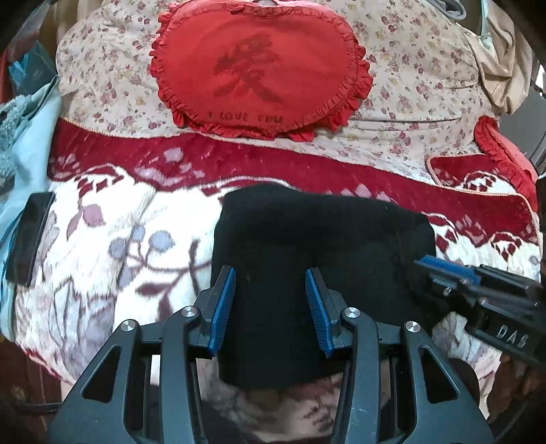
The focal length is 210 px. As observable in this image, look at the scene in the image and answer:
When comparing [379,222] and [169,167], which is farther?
[169,167]

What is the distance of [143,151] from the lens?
0.905ft

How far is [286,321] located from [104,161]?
358 mm

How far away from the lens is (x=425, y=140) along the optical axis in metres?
0.428

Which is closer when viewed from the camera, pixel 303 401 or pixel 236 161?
pixel 303 401

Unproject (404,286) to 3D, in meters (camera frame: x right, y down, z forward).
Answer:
(0.107, 0.050, 0.138)

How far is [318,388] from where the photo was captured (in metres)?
0.143

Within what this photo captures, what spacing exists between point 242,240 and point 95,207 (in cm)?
21.5

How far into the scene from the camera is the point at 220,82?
0.290 meters

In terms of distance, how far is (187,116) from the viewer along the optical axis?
1.234ft

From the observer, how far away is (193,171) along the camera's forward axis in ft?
0.809

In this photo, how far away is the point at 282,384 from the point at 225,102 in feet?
1.264

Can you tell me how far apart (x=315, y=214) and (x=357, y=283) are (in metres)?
0.060

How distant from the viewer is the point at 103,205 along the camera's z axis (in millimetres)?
204

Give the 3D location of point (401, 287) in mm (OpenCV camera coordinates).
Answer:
(104, 50, 137)

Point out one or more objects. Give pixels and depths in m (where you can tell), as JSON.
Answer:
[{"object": "dark phone", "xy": [29, 239]}, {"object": "floral bedspread", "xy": [410, 102], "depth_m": 0.389}, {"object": "red heart-shaped pillow", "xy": [259, 68], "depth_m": 0.278}, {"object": "black pants", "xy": [317, 239], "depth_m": 0.149}]

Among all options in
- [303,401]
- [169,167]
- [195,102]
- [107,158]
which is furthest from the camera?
[195,102]

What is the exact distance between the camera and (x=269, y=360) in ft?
0.350
